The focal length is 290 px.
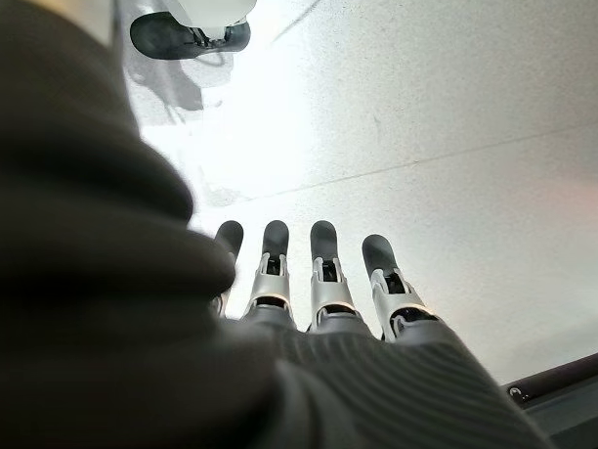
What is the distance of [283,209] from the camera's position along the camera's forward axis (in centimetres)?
58.1

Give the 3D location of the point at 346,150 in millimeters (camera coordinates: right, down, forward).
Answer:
(89, -142, 567)

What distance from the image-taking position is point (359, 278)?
0.685m

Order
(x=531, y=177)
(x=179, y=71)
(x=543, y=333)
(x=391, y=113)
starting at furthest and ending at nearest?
1. (x=543, y=333)
2. (x=531, y=177)
3. (x=391, y=113)
4. (x=179, y=71)

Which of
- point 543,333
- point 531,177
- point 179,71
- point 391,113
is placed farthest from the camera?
point 543,333

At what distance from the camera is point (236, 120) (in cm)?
50.2

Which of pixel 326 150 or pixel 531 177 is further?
pixel 531 177

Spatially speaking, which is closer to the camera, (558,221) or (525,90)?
(525,90)

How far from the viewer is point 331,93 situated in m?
0.523

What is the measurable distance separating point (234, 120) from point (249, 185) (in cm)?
11.8

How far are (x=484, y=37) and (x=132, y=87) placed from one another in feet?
2.053

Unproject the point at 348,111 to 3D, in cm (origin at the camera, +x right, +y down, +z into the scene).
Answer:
(8.9, -20.7, 54.2)

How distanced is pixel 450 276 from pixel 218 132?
64.2 centimetres

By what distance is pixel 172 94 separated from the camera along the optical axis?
0.462 meters

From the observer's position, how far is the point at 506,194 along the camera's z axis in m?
0.709

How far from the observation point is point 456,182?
0.660 m

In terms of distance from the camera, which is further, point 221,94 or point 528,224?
point 528,224

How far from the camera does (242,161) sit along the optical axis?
0.530 m

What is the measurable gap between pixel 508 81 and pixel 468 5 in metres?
0.170

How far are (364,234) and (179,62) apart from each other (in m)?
0.479

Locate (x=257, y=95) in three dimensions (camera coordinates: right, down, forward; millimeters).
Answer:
(-72, -222, 494)

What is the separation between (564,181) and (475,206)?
0.248m

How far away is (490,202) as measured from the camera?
0.703 metres
